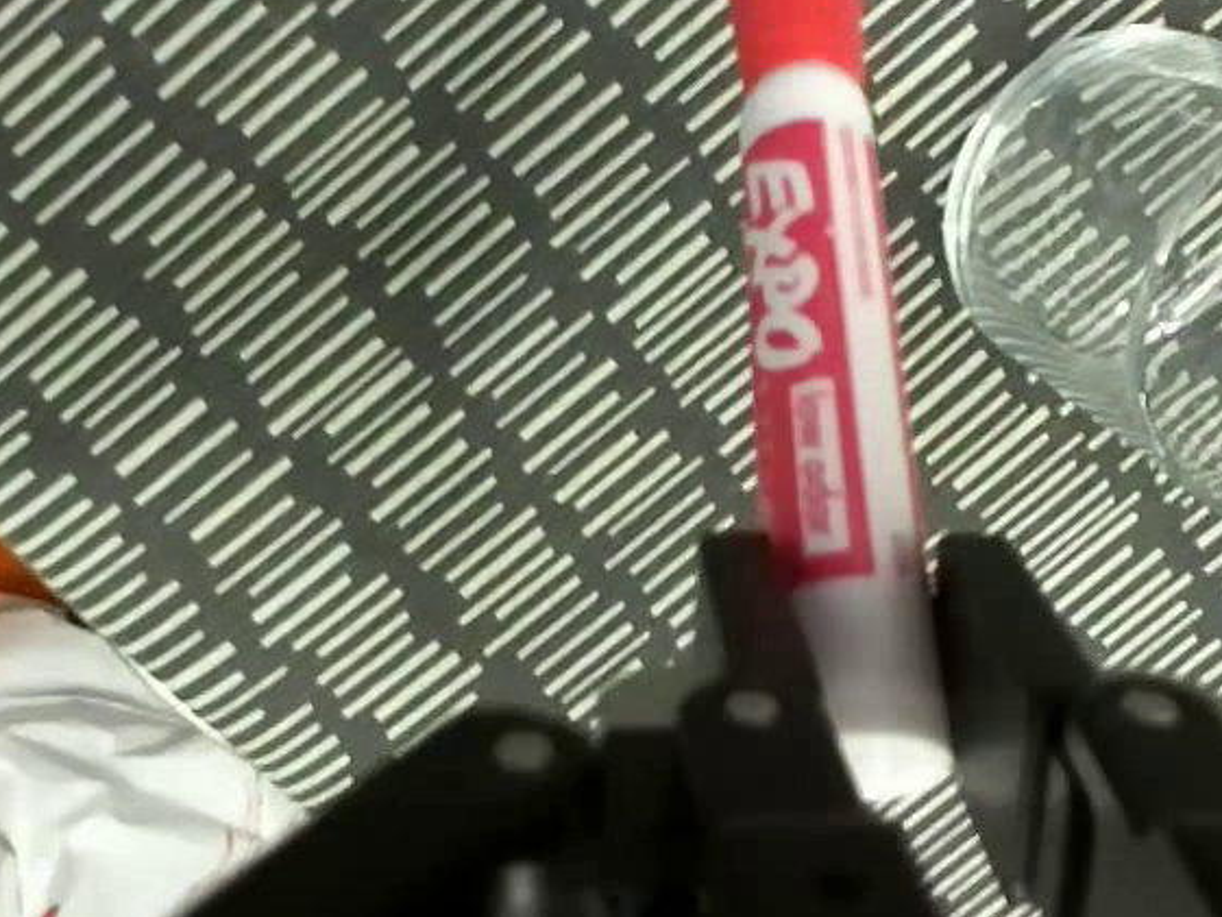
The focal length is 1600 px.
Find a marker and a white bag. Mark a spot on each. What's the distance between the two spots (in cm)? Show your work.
Marker: at (835, 456), depth ≈ 17.4 cm
White bag: at (31, 800), depth ≈ 80.4 cm
Difference across the image ≈ 34.3 cm
Depth difference = 80.4 - 17.4 = 63.0 cm
Total distance = √(difference across the image² + depth difference²) = √(34.3² + 63.0²) = 71.7 cm
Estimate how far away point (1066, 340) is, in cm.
35.7
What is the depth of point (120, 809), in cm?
82.6
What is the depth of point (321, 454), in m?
0.341
